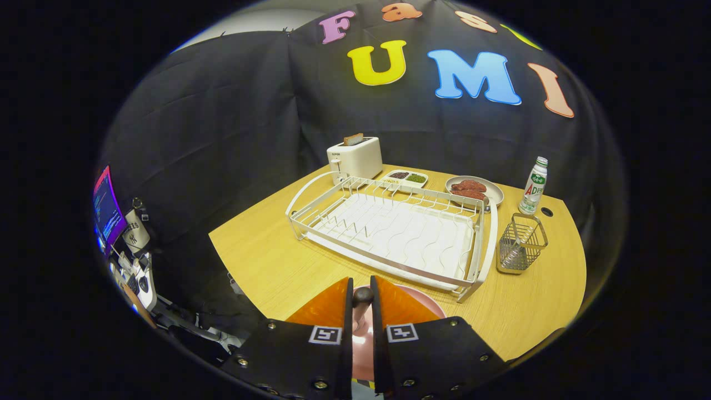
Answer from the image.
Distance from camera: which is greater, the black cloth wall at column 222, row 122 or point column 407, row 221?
the black cloth wall at column 222, row 122
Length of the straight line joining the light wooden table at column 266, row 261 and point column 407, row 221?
0.358 m
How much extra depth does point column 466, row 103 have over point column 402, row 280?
0.203 m
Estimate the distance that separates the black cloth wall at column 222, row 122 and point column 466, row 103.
1.122 m
